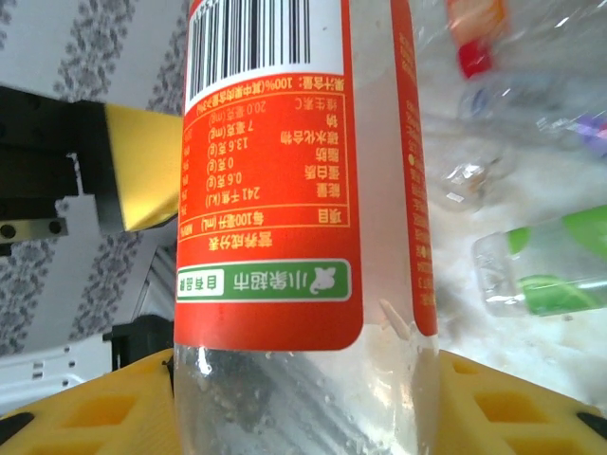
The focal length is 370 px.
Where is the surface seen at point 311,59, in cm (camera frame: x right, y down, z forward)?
(0.1, -3.1, 6.8)

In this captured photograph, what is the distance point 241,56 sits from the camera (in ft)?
0.229

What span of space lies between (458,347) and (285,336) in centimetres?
27.9

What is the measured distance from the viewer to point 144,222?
16.8 cm

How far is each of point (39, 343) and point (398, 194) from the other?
0.787m

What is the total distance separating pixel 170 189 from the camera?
158 millimetres

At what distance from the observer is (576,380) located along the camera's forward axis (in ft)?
0.793

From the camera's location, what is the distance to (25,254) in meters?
0.596

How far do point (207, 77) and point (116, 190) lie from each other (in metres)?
0.114

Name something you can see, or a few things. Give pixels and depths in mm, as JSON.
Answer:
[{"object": "bottle", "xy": [285, 191], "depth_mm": 64}]

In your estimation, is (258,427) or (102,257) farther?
(102,257)

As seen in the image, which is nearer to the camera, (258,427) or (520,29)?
(258,427)

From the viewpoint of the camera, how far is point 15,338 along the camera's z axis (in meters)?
0.628

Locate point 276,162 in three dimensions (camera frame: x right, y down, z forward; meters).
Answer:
(-0.005, -0.012, 0.065)

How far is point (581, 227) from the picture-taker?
20.9 cm

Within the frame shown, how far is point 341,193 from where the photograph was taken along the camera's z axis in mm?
65

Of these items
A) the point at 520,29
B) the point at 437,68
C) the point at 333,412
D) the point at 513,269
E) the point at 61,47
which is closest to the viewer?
the point at 333,412

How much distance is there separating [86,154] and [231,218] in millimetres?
140
